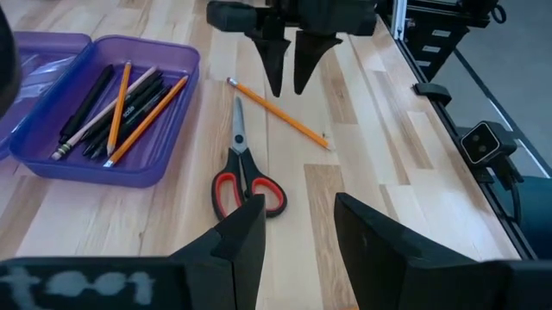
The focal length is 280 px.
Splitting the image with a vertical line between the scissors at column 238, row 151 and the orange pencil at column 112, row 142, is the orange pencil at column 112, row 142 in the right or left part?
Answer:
left
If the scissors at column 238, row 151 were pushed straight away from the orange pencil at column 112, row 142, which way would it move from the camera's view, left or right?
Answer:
right
